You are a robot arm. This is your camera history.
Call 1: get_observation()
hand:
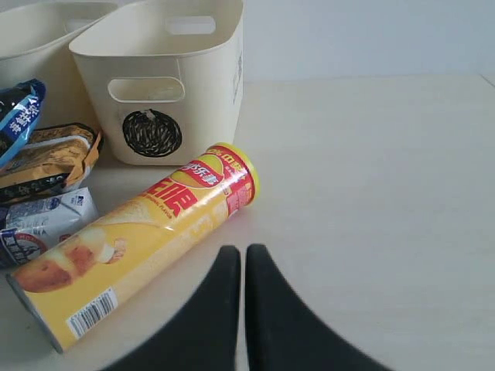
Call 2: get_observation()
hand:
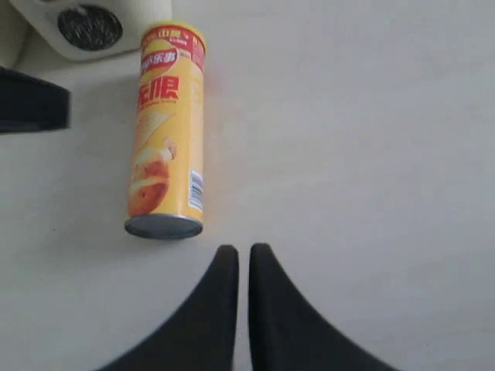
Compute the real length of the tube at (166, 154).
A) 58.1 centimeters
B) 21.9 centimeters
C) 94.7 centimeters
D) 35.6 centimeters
B)
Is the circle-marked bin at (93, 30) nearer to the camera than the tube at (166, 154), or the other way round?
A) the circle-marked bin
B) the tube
B)
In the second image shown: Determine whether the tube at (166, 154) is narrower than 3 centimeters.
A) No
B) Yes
A)
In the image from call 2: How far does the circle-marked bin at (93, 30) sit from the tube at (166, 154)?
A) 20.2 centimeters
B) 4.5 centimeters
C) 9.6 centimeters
A)
